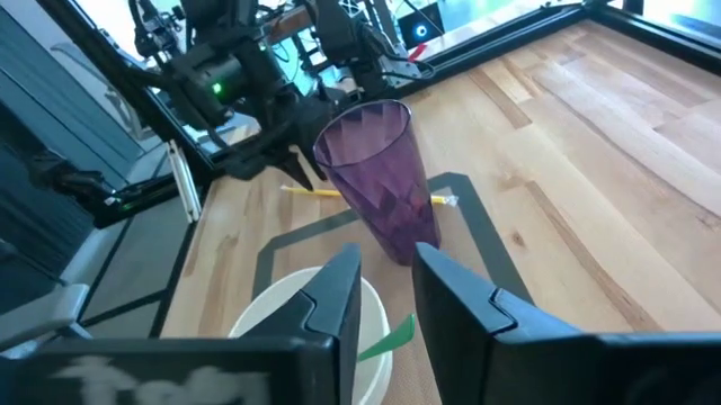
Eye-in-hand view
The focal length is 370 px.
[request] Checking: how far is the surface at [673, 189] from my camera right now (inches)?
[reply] About 13.0 inches
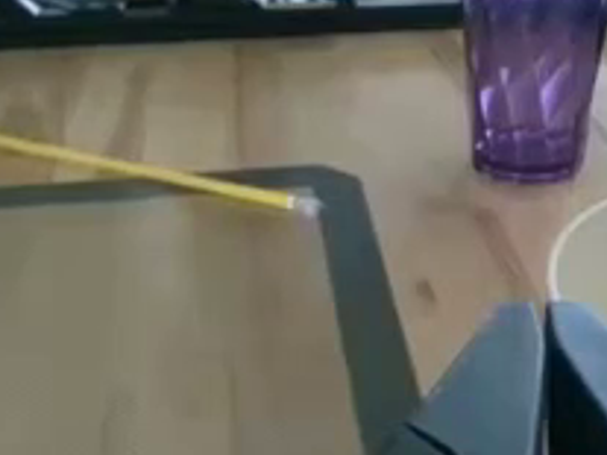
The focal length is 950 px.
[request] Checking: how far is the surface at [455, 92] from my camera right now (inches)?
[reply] About 24.3 inches
